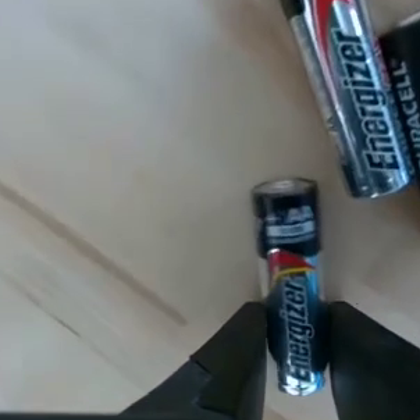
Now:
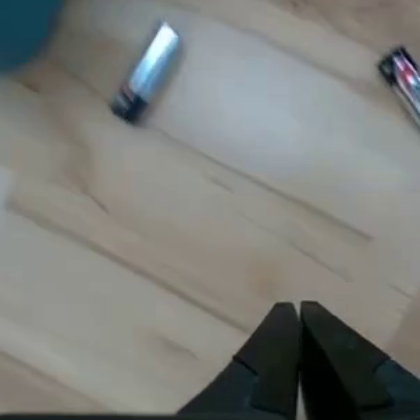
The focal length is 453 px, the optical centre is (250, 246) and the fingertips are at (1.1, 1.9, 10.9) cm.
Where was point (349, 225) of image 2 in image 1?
[143, 287]
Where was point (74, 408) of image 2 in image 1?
out of view
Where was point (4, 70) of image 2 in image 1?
out of view
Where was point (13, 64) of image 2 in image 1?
out of view
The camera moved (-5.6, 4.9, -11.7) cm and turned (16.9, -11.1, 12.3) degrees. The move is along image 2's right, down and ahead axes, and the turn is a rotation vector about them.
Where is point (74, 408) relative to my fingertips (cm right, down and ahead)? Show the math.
Same point in image 1: out of view, so can't triangulate
Estimated depth ≈ 25.5 cm
Right of the camera = (x - centre x) · depth / focal length = (74 - 250) · 25.5 / 453 = -9.9 cm
Down from the camera = (y - centre y) · depth / focal length = (408 - 246) · 25.5 / 453 = 9.1 cm
Offset = (right, down, depth) - fingertips = (-9.9, 9.1, 25.5) - (1.1, 1.9, 10.9) = (-11.0, 7.2, 14.6) cm
Would closing now pinch that exact spot? no
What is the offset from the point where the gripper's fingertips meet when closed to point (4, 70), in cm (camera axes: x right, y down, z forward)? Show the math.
Same point in image 1: out of view, so can't triangulate
Estimated depth ≈ 22.2 cm
Right of the camera ≈ -12.2 cm
Down from the camera ≈ -8.7 cm
Offset = (right, down, depth) - fingertips = (-12.2, -8.7, 22.2) - (1.1, 1.9, 10.9) = (-13.3, -10.6, 11.3) cm
Would closing now pinch that exact spot? no
